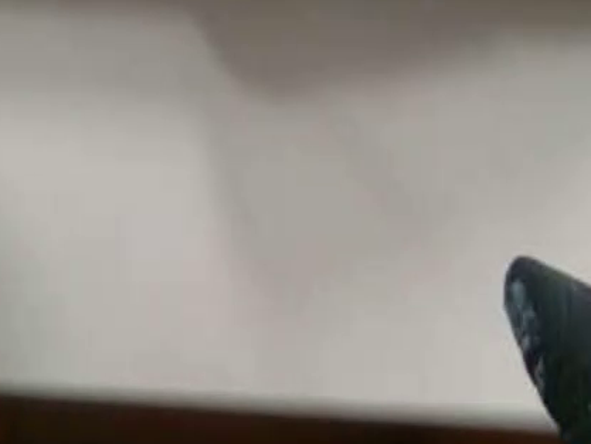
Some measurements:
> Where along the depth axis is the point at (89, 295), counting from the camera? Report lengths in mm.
272 mm
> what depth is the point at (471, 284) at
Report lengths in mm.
291 mm
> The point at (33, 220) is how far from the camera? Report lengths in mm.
262 mm
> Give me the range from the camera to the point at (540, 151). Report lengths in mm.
281 mm
